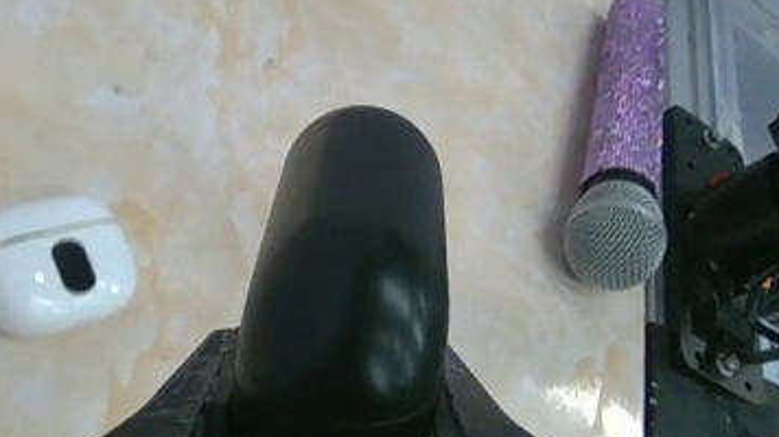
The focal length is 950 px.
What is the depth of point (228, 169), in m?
0.396
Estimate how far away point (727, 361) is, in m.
0.516
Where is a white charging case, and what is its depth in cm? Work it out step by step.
Position in the image: (49, 250)
Edges: (33, 203), (71, 326)
Apparent span = √((71 - 33)² + (326 - 203)²) = 129 px
Actual span ≈ 4.3 cm
Depth = focal length · actual span / apparent span = 950 · 4.3 / 129 = 31.7 cm
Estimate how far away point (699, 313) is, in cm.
52.9
